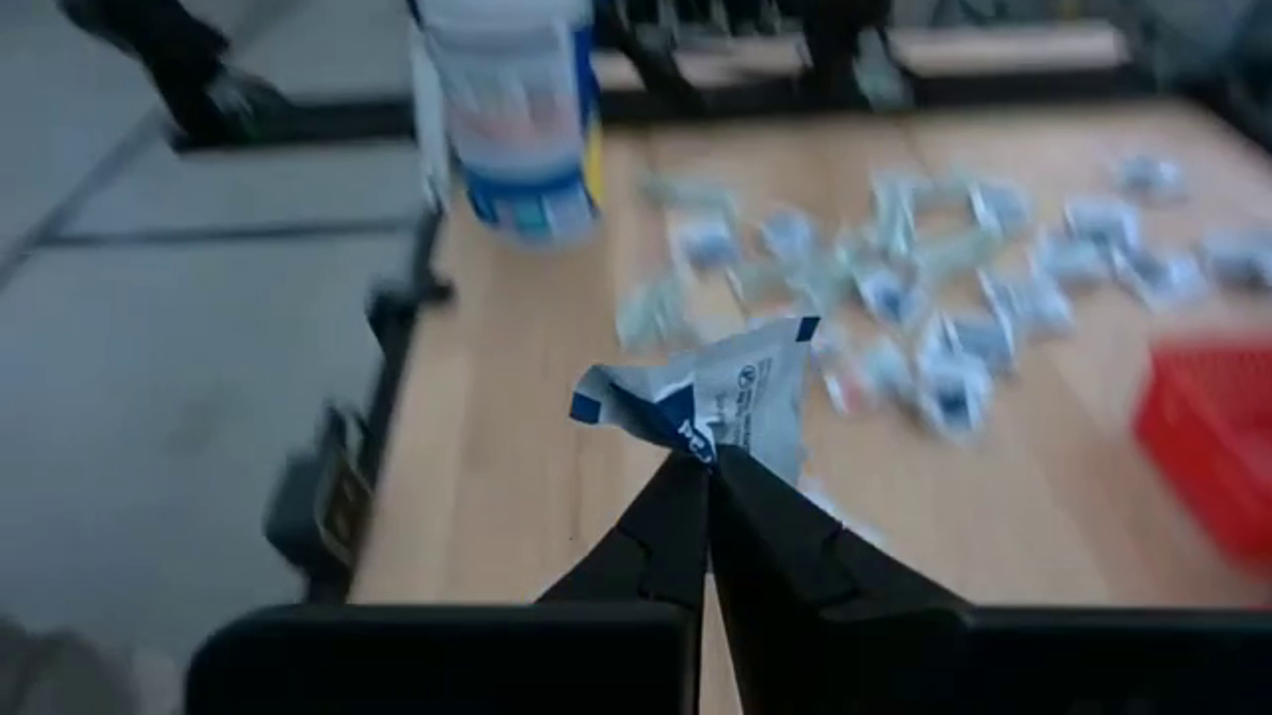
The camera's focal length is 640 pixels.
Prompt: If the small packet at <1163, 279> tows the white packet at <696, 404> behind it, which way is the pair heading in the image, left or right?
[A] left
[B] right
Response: B

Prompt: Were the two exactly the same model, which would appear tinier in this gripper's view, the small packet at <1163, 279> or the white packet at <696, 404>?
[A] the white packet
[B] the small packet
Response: B

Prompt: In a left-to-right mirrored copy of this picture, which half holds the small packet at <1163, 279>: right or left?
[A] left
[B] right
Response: A

